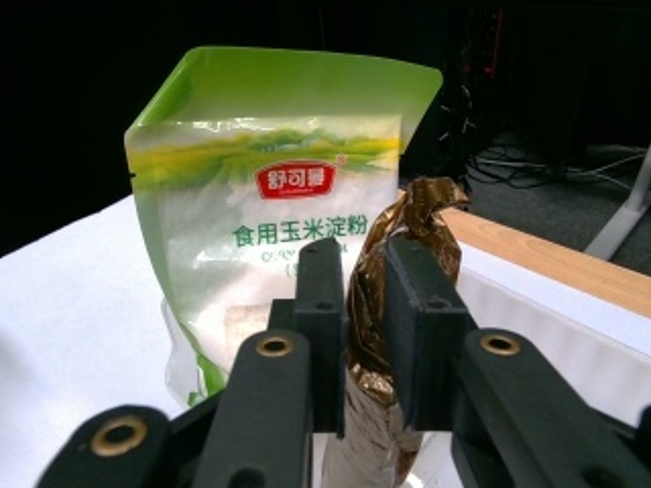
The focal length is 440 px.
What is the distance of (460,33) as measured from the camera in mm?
1560

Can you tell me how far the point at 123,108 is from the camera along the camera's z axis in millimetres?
1152

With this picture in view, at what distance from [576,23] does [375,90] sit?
4.796 feet

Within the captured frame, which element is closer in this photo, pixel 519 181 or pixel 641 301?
pixel 641 301

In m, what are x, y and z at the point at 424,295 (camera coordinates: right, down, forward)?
(0.018, 0.009, 0.079)

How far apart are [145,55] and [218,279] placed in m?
1.126

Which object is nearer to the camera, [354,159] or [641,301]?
[354,159]

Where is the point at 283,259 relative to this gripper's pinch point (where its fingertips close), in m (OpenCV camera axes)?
(-0.030, 0.001, 0.119)

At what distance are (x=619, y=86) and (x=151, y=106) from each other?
76.93 inches

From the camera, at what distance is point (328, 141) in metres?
0.222

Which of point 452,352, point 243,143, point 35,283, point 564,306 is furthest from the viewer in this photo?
point 35,283

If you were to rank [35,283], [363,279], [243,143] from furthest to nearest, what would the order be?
[35,283]
[243,143]
[363,279]

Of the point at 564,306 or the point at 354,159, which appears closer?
the point at 354,159

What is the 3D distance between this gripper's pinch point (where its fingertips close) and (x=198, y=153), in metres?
0.119

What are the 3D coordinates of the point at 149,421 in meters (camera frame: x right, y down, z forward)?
(-0.023, 0.023, 0.057)

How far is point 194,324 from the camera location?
0.745ft

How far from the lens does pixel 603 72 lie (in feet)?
5.389

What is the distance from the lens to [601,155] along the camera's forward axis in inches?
69.09

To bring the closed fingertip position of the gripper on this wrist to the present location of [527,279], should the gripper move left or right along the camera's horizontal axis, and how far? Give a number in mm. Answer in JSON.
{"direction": "right", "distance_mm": 157}

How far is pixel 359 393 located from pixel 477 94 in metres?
1.935

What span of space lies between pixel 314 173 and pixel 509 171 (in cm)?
173.9

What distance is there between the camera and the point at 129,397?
294 millimetres

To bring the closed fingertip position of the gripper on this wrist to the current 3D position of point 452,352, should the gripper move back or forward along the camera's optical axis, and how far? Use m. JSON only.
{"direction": "back", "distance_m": 0.037}

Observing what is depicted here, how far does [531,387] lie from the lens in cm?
5.9

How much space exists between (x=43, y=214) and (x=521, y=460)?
1.282 meters

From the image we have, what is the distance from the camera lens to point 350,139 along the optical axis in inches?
8.92

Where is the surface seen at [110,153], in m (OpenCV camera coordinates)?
(-0.571, -0.241, 1.172)
